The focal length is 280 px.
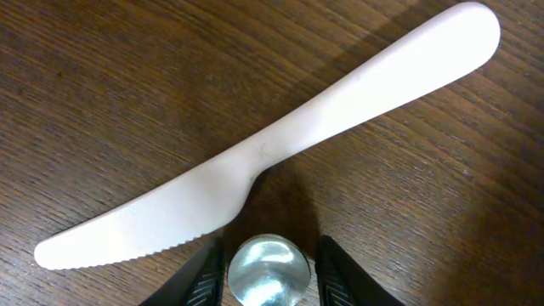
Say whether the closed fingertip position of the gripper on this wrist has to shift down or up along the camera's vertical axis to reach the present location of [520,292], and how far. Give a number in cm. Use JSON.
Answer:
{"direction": "down", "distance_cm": 1.9}

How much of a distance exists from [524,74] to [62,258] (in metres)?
0.181

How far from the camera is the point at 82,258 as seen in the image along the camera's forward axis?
3.94 inches

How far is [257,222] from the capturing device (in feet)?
0.330

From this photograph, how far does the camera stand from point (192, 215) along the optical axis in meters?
0.099

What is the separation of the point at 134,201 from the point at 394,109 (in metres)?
0.099

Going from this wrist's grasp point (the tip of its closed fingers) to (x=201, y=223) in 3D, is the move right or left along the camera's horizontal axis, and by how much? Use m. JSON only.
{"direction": "left", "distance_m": 0.025}

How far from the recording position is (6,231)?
0.099m

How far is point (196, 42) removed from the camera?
97 millimetres

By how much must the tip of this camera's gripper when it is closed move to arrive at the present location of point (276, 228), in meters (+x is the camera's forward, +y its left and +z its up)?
(0.006, -0.002, 0.006)

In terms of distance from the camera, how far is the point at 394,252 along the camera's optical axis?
102 mm

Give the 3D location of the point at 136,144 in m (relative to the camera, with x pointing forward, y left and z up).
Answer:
(0.099, 0.049, 0.003)

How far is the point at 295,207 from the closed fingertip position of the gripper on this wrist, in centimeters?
1.7

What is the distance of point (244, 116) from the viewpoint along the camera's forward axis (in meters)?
0.098

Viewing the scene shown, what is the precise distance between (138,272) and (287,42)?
0.100 m

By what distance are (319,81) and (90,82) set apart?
0.081 metres

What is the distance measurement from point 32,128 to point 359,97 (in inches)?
4.59

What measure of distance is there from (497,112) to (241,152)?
0.094 metres

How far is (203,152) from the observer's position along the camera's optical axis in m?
0.099

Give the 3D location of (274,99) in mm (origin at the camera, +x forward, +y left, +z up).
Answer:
(98, 0, 19)

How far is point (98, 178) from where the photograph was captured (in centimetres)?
9.9

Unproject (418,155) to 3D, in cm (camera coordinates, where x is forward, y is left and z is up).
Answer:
(10.1, -5.3, -0.1)
